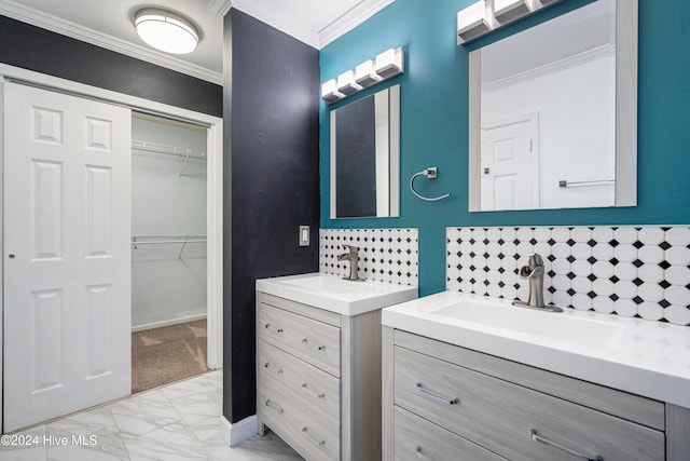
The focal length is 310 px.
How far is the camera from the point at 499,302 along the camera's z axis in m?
1.27

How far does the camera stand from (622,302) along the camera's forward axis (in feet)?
3.43

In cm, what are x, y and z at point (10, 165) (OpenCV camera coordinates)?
(-198, -38, 184)

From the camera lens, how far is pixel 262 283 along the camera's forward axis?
180cm

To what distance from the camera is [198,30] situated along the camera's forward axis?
215 centimetres

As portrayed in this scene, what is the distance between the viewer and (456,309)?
49.4 inches

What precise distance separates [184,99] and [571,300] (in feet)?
9.52

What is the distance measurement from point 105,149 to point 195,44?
0.95 m

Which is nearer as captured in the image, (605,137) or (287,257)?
(605,137)

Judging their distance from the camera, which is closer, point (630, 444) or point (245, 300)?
point (630, 444)

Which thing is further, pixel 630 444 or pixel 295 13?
pixel 295 13

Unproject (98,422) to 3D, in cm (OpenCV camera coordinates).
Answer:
(-151, 118, 191)

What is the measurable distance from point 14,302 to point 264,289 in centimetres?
152

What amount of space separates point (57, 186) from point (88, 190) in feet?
0.51

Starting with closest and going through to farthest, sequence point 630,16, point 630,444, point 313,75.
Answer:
point 630,444
point 630,16
point 313,75

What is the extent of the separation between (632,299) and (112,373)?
2.92 m

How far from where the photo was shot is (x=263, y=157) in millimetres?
1916

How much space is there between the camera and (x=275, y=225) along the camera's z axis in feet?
6.47

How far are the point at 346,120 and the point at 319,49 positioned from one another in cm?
64

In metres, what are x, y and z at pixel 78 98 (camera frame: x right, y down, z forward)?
(-1.77, -0.87, 2.06)

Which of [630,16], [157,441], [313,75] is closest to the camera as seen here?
[630,16]

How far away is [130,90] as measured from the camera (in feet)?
7.50

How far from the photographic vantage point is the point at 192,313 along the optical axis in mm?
4152
